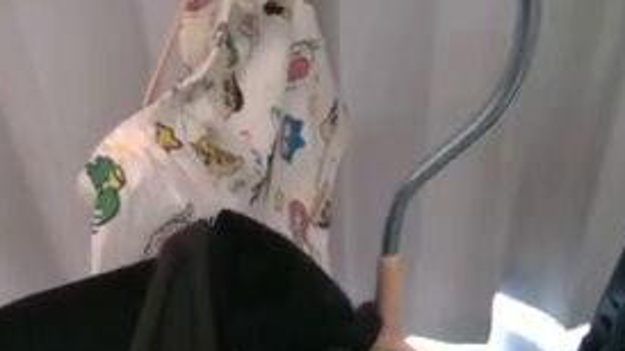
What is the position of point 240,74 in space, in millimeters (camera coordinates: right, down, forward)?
(-57, -76, 573)

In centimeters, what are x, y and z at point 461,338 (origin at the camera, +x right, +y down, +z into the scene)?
(26.9, 30.6, 145.6)

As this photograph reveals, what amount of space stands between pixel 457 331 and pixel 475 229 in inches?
9.74

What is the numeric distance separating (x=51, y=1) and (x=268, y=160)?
1.608 ft

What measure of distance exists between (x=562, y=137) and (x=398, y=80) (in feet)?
0.972

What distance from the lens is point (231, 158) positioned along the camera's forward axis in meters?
0.544

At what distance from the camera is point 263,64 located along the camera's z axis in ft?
1.961

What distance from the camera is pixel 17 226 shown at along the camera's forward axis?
45.79 inches

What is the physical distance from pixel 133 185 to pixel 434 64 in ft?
2.352

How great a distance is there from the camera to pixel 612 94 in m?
1.218

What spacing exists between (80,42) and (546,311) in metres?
1.008

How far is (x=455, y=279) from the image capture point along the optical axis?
1362 mm

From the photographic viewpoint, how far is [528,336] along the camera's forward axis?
1.484 m

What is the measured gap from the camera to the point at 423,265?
4.361 ft

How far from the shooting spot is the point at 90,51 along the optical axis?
98.7 cm

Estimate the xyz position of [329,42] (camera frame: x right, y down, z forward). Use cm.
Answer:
(1.5, -17.4, 104.1)

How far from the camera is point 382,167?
1.194 m

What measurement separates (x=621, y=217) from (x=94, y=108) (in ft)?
2.959
